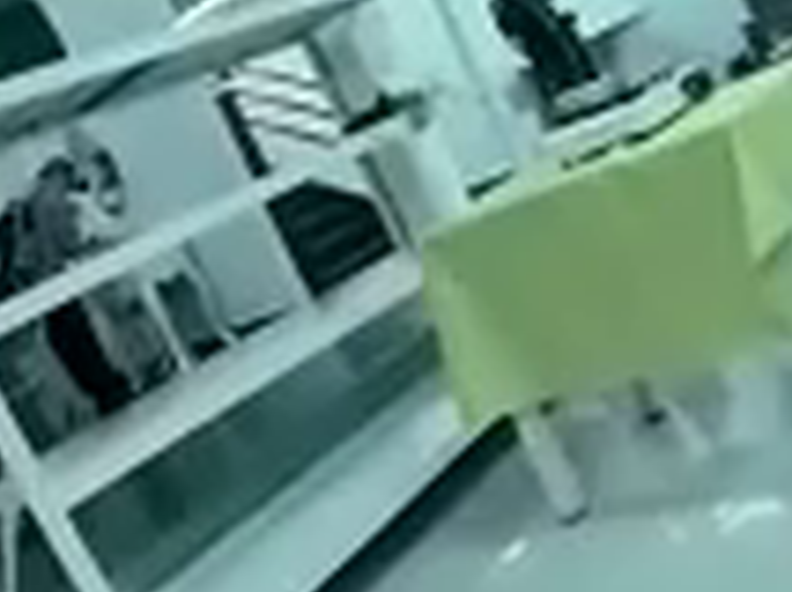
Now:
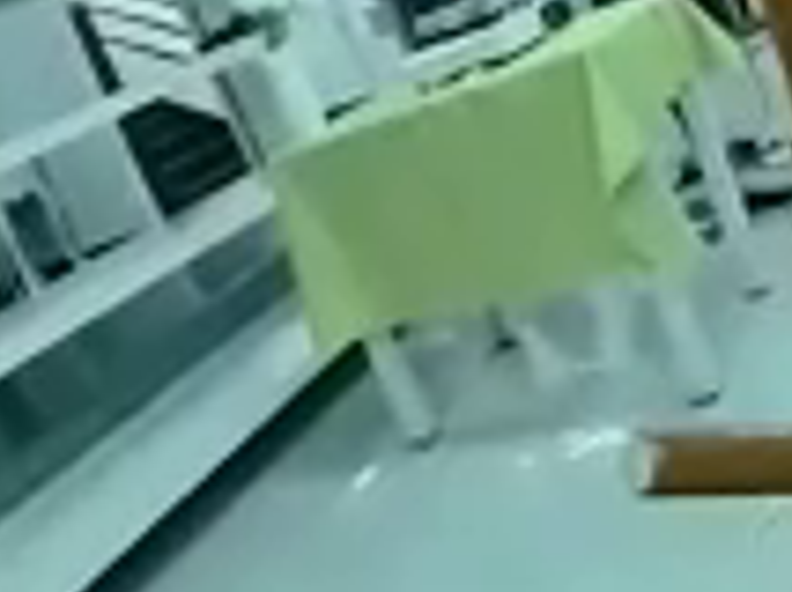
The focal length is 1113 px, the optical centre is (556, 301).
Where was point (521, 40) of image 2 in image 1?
[664, 114]
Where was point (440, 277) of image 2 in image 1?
[587, 351]
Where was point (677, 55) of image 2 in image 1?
out of view
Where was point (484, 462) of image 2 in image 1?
[634, 536]
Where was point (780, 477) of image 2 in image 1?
out of view
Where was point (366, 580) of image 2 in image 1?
out of view
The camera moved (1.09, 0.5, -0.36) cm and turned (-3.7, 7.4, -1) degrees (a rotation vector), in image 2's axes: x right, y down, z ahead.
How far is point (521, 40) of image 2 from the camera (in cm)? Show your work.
In image 1: (664, 114)
Lens distortion: small
Corrected for the turn = (664, 114) rotated by (3.7, -7.4, 1) degrees = (524, 41)
Disparity in x = 524 - 521 = 3 px, too small to triangulate
Estimated depth ≈ 217.2 cm
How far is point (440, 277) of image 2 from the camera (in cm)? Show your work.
In image 1: (587, 351)
Lens distortion: small
Corrected for the turn = (587, 351) rotated by (3.7, -7.4, 1) degrees = (443, 278)
Disparity in x = 443 - 440 = 3 px, too small to triangulate
Estimated depth ≈ 213.9 cm
